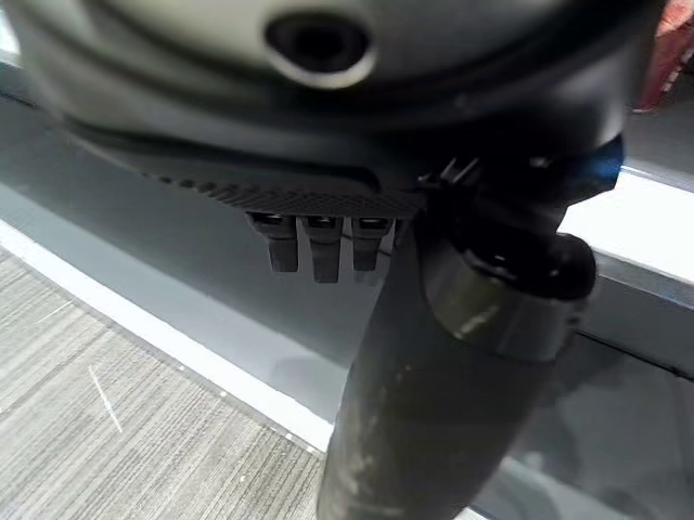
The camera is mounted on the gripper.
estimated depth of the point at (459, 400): 2.5 in.
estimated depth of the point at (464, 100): 1.9 in.
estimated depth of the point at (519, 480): 13.6 in.
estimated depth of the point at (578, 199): 2.5 in.
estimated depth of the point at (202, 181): 2.5 in.
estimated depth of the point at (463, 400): 2.5 in.
